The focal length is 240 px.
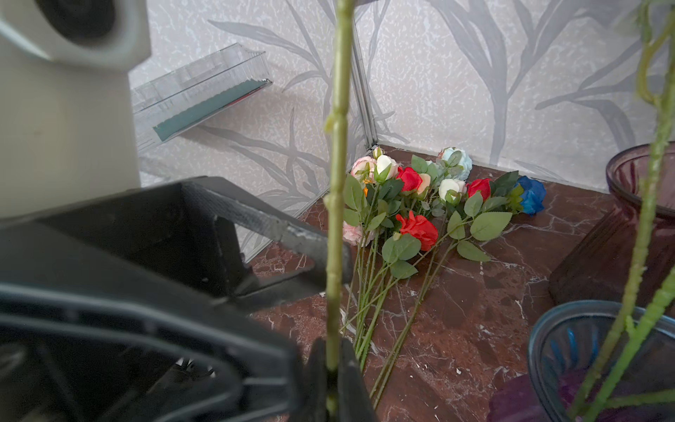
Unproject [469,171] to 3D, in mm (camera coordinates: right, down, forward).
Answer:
(323, -88, 543)

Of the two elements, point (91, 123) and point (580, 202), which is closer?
point (91, 123)

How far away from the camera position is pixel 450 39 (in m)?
0.506

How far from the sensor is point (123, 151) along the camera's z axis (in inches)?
3.75

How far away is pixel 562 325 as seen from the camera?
0.162 m

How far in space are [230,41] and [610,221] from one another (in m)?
0.681

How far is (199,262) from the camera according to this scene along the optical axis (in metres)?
0.117

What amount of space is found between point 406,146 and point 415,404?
0.642 m

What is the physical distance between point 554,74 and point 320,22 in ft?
1.718

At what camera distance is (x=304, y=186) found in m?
0.775

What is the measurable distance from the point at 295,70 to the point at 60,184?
0.644m

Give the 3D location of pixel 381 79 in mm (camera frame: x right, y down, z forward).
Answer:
(156, -366, 695)

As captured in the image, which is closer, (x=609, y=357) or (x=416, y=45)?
(x=609, y=357)

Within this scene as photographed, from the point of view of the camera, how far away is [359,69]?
27.99 inches

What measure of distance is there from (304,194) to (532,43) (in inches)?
24.19

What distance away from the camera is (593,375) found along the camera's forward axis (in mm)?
164

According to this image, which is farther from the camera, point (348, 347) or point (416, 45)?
point (416, 45)

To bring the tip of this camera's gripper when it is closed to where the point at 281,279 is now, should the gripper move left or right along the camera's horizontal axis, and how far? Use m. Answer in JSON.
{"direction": "left", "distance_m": 0.020}

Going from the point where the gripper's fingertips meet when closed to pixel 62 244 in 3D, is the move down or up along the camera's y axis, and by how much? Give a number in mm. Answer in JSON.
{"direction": "up", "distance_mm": 44}

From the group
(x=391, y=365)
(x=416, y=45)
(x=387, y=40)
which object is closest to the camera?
(x=391, y=365)

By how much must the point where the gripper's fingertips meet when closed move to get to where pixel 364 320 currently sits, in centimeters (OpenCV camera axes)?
(6.3, 12.5, 31.8)

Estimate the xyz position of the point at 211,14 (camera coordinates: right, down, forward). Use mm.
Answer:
(-238, -378, 483)

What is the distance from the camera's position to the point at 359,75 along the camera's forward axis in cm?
71.9

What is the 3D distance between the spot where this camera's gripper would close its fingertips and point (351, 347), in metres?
0.015

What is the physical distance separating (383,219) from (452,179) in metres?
0.206

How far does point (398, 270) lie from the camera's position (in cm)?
44.1

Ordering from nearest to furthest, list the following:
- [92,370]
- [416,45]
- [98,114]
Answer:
[92,370] → [98,114] → [416,45]
